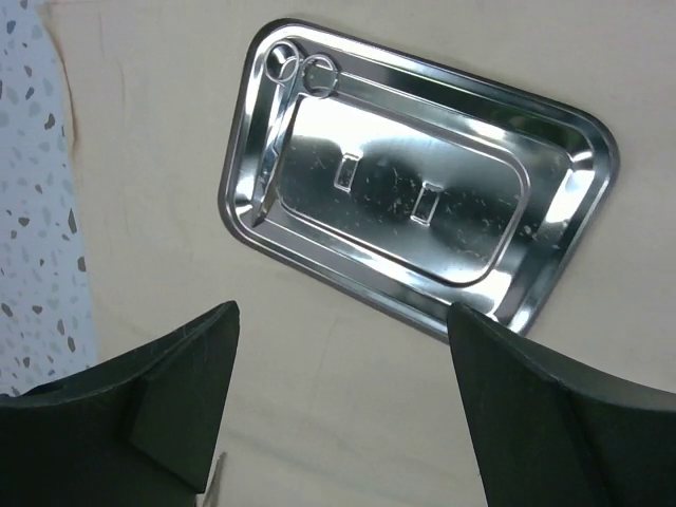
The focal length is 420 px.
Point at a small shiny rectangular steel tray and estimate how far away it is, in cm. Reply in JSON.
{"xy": [549, 227], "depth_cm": 25.2}
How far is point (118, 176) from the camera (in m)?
0.38
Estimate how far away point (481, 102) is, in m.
0.25
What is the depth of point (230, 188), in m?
0.33
